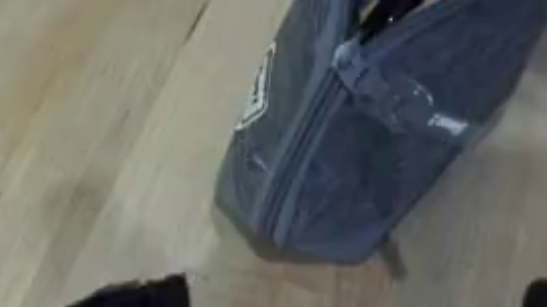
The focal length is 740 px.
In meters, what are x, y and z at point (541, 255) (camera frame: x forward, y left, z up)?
(0.330, -0.115, -0.044)

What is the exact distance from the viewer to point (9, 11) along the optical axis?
415 mm

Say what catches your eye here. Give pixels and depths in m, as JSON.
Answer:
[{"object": "bag", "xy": [411, 59], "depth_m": 0.285}]

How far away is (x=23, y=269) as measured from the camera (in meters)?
0.32

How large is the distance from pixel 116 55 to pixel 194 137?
0.228ft

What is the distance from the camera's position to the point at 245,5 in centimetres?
41.6

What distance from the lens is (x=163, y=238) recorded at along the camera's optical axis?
33.4 cm

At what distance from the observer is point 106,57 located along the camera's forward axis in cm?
39.5

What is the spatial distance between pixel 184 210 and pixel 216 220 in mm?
16

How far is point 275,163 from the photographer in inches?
11.00

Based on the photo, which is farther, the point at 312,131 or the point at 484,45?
the point at 484,45

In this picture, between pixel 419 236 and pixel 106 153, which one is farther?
pixel 106 153

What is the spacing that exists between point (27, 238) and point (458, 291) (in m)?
0.19

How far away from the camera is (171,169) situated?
355 millimetres

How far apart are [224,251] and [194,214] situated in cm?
2.4

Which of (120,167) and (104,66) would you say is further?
(104,66)

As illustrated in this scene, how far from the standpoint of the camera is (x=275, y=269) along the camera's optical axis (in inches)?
12.80

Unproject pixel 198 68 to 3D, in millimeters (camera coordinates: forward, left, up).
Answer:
(391, 40, 44)
